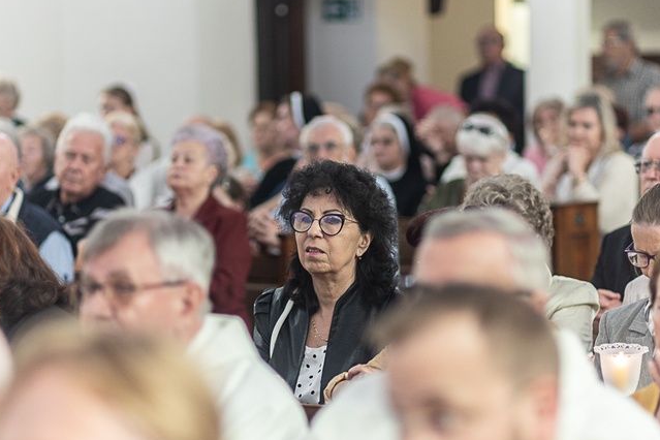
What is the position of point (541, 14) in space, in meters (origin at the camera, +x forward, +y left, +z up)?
(17.51, -1.55, 1.50)

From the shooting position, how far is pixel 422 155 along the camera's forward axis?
17297 millimetres

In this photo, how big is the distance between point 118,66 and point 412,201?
6003 mm

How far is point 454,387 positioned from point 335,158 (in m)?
9.36

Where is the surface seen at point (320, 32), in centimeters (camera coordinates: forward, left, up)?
(2422, 9, 190)

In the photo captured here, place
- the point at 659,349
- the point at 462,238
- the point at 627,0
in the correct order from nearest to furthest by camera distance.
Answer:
the point at 462,238, the point at 659,349, the point at 627,0

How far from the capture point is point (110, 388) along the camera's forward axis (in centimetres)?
258

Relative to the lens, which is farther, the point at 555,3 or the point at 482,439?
the point at 555,3

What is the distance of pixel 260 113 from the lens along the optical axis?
17.7m

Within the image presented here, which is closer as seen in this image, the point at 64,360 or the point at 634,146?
the point at 64,360

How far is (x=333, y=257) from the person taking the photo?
23.7 feet

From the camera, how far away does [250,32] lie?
1992 centimetres

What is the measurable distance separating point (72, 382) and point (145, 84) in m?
16.4

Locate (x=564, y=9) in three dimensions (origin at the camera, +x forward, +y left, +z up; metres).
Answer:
(17.34, -1.70, 1.52)

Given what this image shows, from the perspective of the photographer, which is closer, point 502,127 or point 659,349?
point 659,349

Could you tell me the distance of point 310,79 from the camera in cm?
2443

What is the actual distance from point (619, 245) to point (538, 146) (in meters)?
7.57

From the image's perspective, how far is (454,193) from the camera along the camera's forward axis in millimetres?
11840

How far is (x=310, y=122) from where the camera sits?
46.2ft

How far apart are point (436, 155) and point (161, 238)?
454 inches

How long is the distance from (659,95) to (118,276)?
1033cm

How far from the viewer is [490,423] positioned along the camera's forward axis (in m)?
2.88

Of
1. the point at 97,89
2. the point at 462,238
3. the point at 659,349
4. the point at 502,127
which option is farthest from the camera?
the point at 97,89
